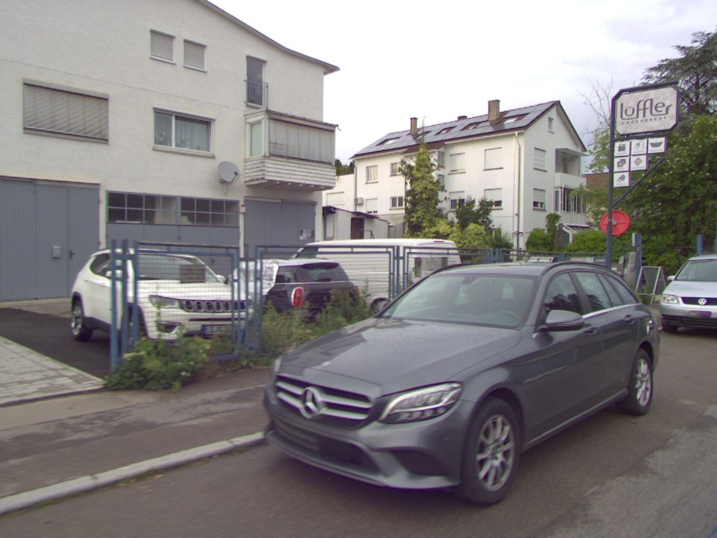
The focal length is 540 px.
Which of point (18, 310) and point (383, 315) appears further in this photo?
point (18, 310)

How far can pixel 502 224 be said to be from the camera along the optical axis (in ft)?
127

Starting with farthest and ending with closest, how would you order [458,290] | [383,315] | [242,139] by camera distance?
1. [242,139]
2. [458,290]
3. [383,315]

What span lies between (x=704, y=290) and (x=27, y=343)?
12350mm

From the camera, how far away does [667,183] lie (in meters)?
28.1

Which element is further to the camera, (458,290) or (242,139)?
(242,139)

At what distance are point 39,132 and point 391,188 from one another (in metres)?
32.8

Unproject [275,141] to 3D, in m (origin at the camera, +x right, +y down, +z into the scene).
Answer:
(-3.15, -4.62, 19.82)

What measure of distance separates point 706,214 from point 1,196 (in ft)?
94.5

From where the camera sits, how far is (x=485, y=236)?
34.5 m

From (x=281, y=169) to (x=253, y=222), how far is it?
91.2 inches

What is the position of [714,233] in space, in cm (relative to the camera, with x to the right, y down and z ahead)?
(1667, -165, 2683)

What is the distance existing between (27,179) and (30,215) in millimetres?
1030

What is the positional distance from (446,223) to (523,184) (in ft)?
19.7

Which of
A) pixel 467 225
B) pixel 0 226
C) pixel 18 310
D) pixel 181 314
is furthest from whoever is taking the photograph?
pixel 467 225

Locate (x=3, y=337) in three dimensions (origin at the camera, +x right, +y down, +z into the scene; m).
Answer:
(-6.06, 1.13, 8.69)

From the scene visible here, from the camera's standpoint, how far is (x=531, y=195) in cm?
3802

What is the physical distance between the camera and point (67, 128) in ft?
50.9

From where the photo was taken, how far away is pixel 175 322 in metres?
6.94

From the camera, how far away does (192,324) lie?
7.00 metres

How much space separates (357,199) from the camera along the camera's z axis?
156ft

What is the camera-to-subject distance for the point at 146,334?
23.1ft
